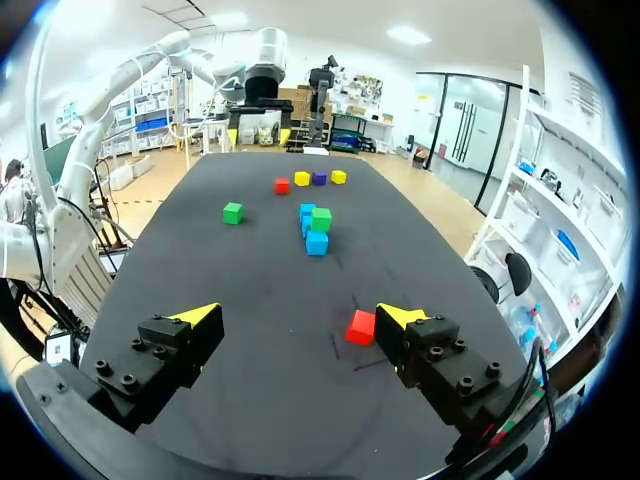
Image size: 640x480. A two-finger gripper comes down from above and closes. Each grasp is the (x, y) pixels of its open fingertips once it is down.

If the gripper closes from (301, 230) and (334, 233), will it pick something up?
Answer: Yes

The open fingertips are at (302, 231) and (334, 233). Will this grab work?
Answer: Yes

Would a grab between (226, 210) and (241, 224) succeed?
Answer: Yes

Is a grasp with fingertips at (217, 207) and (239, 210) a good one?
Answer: No

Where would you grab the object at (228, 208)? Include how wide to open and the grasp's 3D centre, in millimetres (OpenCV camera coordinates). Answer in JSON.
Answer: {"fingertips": [[220, 226], [244, 208]], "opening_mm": 77, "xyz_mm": [-144, -32, 401]}

